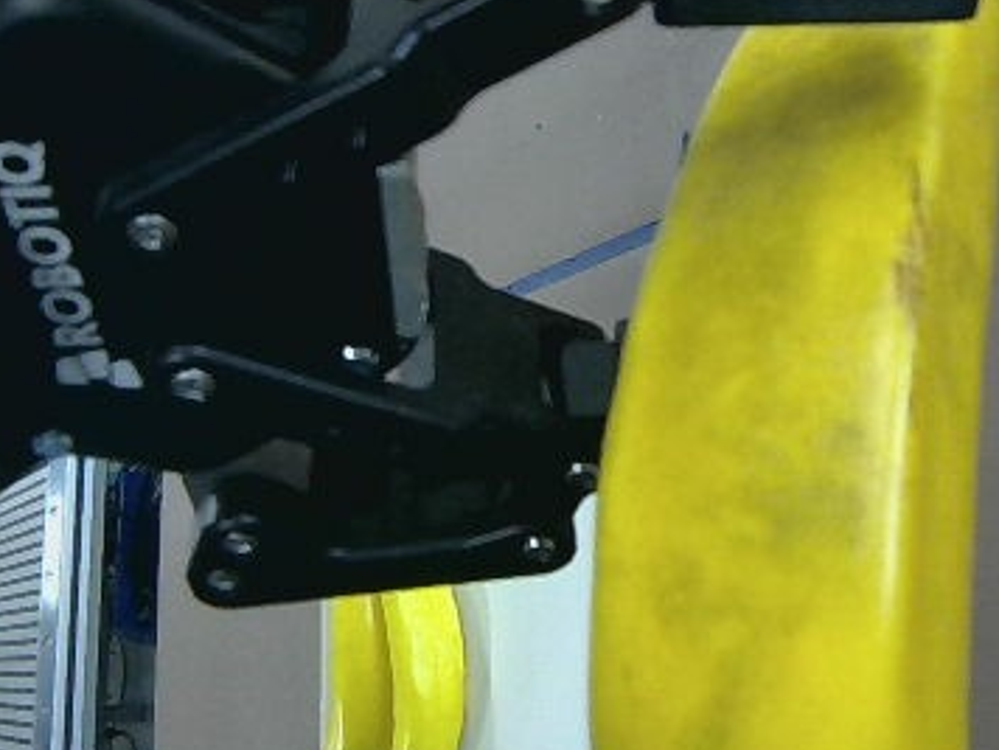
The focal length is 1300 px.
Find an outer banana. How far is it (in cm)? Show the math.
Location: (425, 639)
Edge pixels: (395, 701), (465, 700)
Apparent size = √((465 - 395)² + (701 - 700)²) = 70 px
True size ≈ 3.9 cm
Depth = focal length × true size / apparent size = 1300 × 3.9 / 70 = 72.4 cm
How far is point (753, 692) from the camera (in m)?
0.12
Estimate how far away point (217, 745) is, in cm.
99.8
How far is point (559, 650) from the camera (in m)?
0.64
